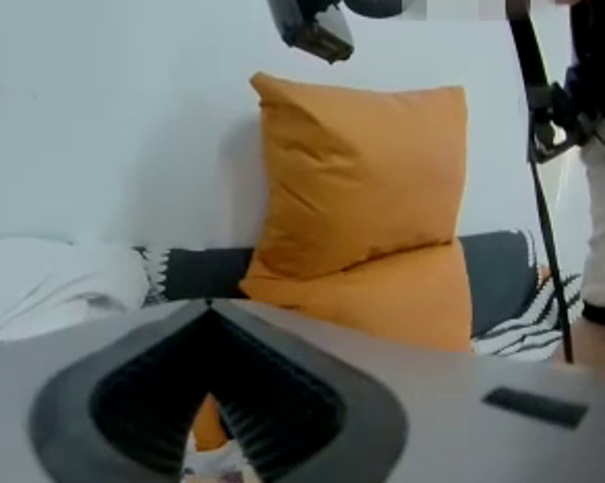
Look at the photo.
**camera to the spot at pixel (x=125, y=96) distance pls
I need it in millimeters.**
444

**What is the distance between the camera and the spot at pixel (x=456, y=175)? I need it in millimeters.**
643

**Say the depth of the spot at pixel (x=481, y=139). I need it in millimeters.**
894

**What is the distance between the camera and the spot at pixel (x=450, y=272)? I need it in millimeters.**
636

